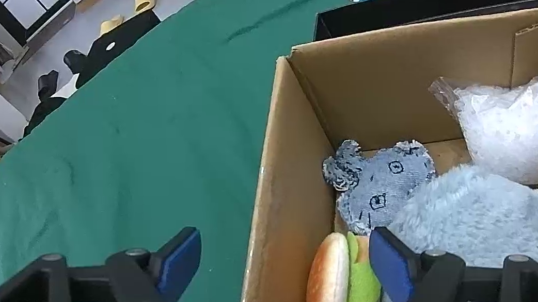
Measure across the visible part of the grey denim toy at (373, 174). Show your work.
Real size ≈ 5.9 cm
Edges: (337, 211), (407, 141)
Size in pixels = √((407 - 337)² + (211 - 141)²) = 99 px
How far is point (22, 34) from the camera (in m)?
2.528
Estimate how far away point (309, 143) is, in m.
0.204
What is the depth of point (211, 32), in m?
0.457
